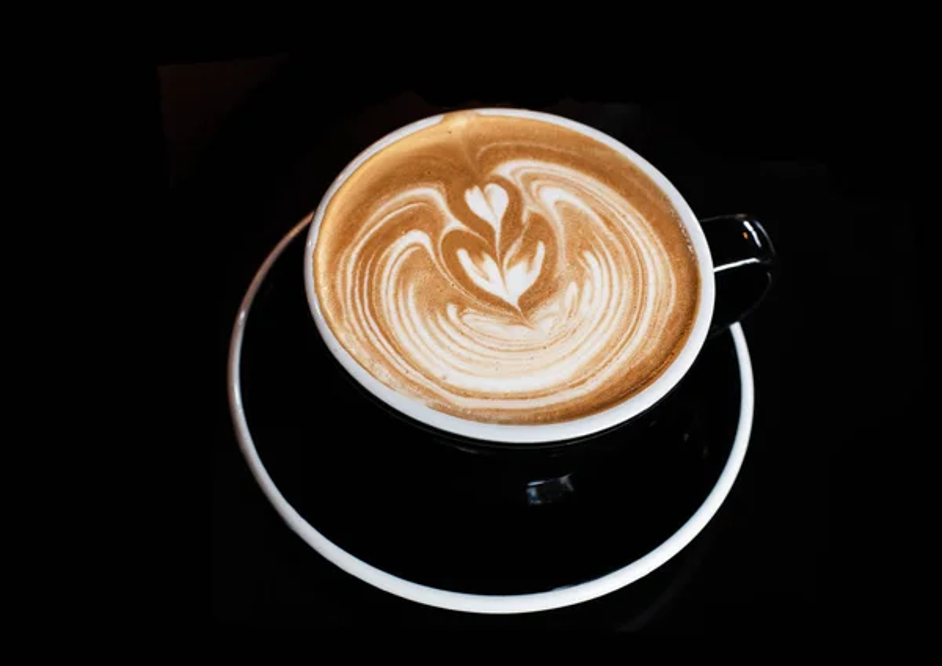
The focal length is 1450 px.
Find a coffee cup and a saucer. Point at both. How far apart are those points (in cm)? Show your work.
Coffee cup: at (520, 278), depth ≈ 40.1 cm
Saucer: at (463, 492), depth ≈ 38.8 cm
Gap in the image plane ≈ 6.0 cm
Depth gap = 40.1 - 38.8 = 1.3 cm
Distance = √(gap in the image plane² + depth gap²) = √(6.0² + 1.3²) = 6.1 cm
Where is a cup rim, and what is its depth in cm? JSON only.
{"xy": [525, 431], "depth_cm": 36.0}
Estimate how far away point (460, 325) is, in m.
0.389
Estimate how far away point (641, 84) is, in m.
0.545
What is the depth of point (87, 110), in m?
0.541
